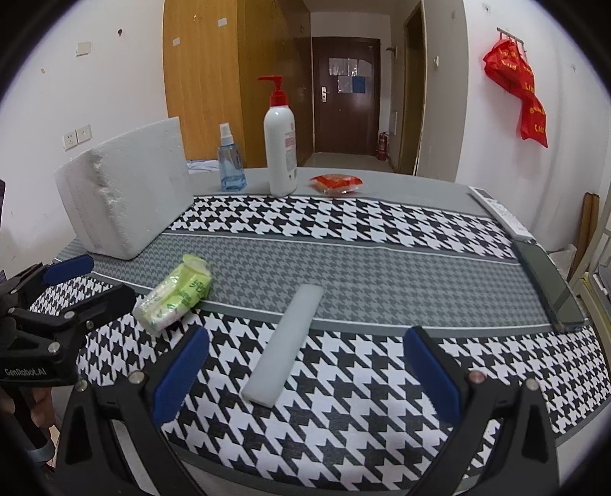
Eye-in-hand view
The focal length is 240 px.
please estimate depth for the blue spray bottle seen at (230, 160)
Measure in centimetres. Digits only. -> 37.3
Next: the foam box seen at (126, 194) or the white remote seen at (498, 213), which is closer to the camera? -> foam box
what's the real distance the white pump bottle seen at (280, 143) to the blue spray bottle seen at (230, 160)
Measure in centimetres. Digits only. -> 11.2
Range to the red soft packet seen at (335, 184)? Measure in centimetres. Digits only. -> 35.1
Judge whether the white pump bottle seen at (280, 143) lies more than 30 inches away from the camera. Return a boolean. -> false
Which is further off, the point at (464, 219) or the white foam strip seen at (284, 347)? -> point at (464, 219)
